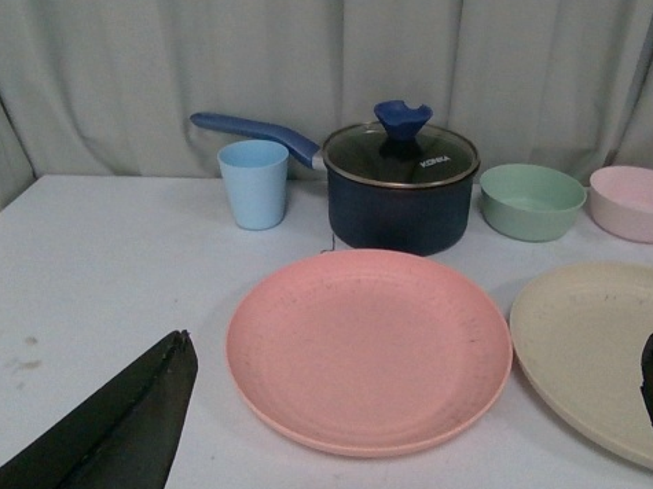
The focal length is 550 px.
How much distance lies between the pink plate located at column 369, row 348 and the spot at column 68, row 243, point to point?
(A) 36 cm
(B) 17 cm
(A) 36 cm
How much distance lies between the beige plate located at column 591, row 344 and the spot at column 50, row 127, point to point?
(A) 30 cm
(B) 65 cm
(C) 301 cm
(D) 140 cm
(B) 65 cm
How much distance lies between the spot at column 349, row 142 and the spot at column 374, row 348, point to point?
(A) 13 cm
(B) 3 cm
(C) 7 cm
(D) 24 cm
(D) 24 cm
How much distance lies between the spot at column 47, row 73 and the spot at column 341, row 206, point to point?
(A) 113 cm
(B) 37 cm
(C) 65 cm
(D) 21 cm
(B) 37 cm
